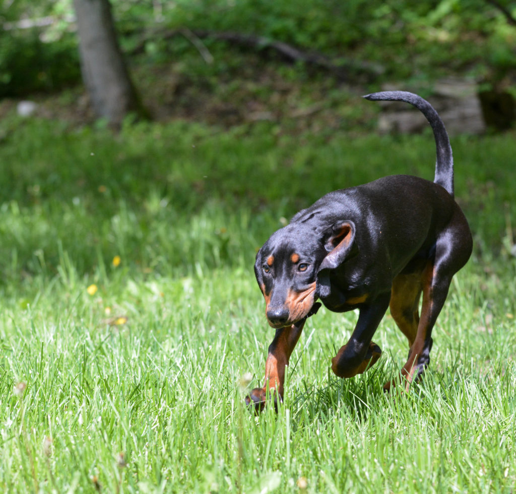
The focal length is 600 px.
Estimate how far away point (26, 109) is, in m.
11.023
